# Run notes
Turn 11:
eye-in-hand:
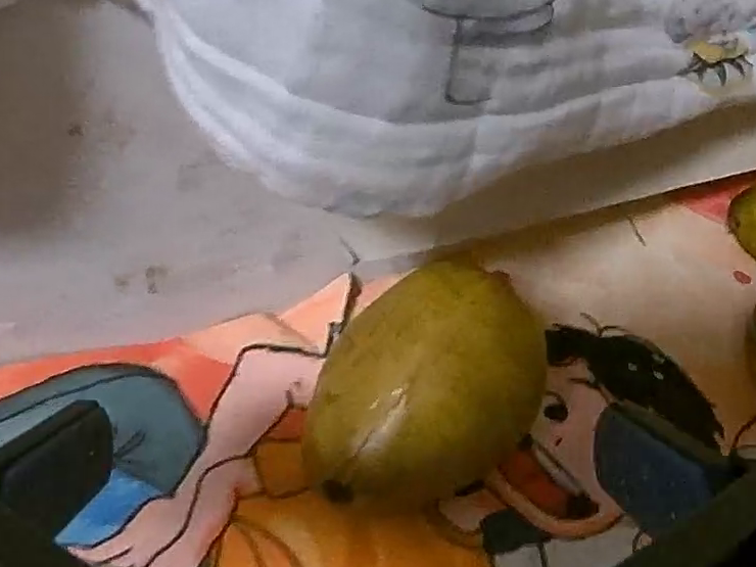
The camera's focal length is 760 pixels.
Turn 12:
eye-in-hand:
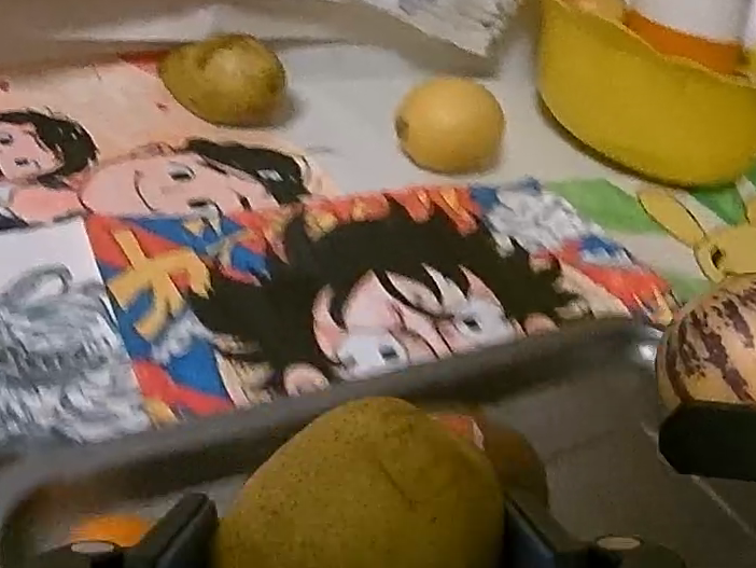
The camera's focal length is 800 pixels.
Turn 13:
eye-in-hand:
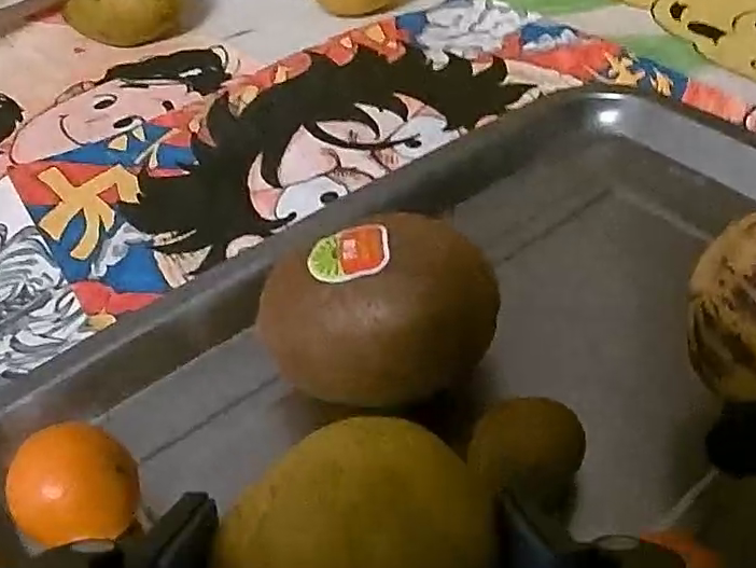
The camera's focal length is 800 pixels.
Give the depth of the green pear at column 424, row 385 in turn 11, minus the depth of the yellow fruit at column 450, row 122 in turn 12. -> -0.257 m
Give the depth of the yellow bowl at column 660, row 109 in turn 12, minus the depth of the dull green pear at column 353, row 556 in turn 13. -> 0.327 m
